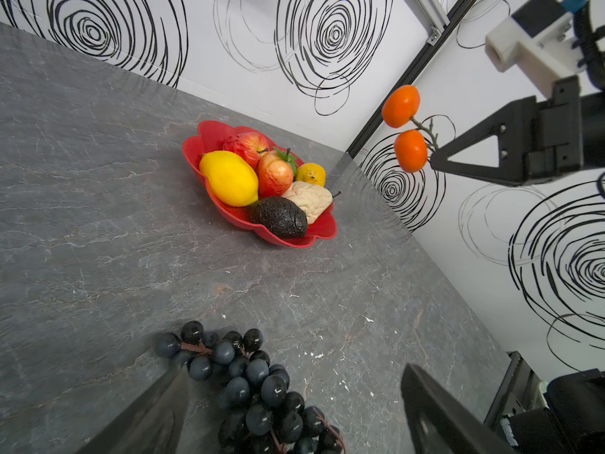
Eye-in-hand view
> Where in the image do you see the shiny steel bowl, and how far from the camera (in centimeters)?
Shiny steel bowl not visible
